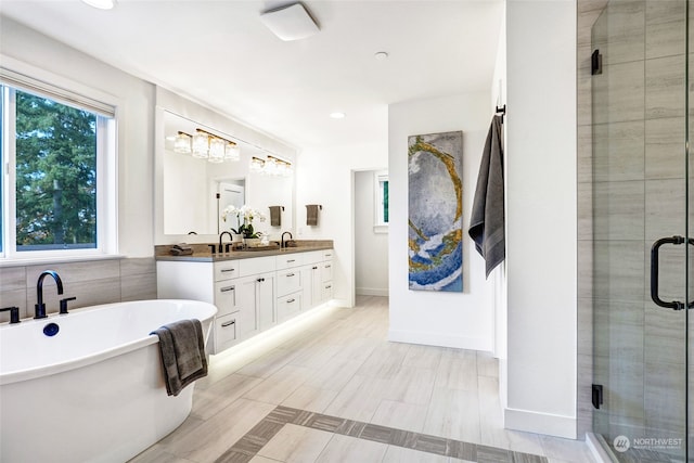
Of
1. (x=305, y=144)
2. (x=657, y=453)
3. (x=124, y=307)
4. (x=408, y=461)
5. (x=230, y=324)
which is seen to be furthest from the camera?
(x=305, y=144)

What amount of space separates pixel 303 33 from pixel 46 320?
7.75ft

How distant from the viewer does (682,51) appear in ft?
3.84

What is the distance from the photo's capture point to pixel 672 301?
1.22m

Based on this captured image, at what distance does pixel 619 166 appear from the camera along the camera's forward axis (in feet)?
4.89

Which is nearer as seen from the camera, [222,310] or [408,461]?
[408,461]

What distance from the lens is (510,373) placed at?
5.93 ft

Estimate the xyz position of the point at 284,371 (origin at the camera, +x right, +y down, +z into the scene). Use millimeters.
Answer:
(-498, 1116, 2621)

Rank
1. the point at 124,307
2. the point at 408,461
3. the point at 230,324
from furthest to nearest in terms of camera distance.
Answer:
the point at 230,324
the point at 124,307
the point at 408,461

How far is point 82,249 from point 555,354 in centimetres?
322

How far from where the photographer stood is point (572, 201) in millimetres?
1719

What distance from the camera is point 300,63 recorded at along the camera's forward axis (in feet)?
8.30

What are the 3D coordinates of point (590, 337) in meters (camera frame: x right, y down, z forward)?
(1.26, 0.55, 1.69)

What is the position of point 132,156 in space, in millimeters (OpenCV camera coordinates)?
(-1770, -618, 2715)

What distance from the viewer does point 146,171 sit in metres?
2.82

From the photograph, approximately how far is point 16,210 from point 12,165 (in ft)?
0.94

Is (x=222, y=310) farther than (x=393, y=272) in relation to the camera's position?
No

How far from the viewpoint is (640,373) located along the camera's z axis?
138cm

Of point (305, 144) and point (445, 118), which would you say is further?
point (305, 144)

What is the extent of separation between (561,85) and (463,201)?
56.2 inches

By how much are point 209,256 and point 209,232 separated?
0.86 m

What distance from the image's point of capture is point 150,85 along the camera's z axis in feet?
9.30

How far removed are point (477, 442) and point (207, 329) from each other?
1705 mm
